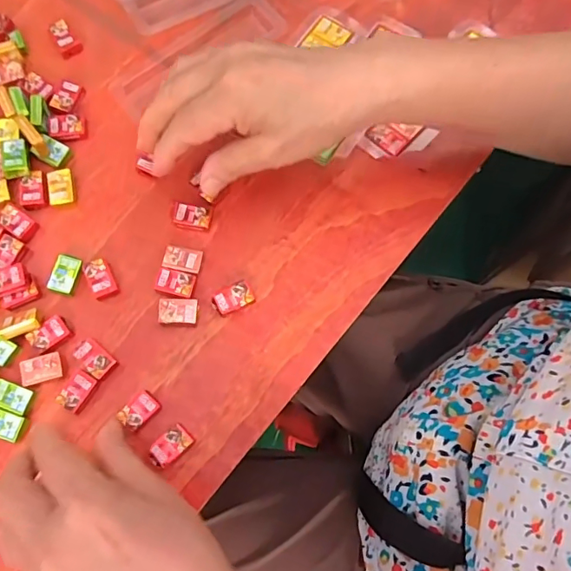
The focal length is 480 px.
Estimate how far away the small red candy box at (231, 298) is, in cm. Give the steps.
Opposite edges: (215, 308), (251, 290)
Real size ≈ 2.7 cm
Size in pixels = sqrt((251 - 215)^2 + (308 - 290)^2) = 40 px
Depth = focal length * real size / size in pixels = 480 * 2.7 / 40 = 32.4 cm
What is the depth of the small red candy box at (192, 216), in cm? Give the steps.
Opposite edges: (172, 213), (211, 219)
Real size ≈ 2.8 cm
Size in pixels = sqrt((211 - 172)^2 + (219 - 213)^2) = 39 px
Depth = focal length * real size / size in pixels = 480 * 2.8 / 39 = 34.5 cm
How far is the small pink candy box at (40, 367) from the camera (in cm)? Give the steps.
Opposite edges: (20, 375), (62, 363)
Real size ≈ 2.8 cm
Size in pixels = sqrt((62 - 20)^2 + (375 - 363)^2) = 44 px
Depth = focal length * real size / size in pixels = 480 * 2.8 / 44 = 30.5 cm
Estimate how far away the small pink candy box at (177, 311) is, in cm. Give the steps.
Opposite edges: (157, 311), (198, 311)
Real size ≈ 2.7 cm
Size in pixels = 198 - 157 = 41 px
Depth = focal length * real size / size in pixels = 480 * 2.7 / 41 = 31.6 cm
